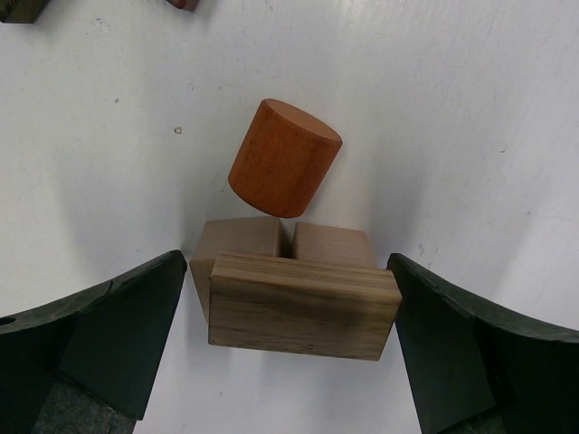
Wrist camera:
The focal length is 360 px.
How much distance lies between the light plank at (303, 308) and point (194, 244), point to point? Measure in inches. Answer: Around 2.5 in.
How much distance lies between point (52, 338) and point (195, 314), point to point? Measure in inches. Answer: Around 3.9 in.
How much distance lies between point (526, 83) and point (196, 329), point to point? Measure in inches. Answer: Around 6.8 in.
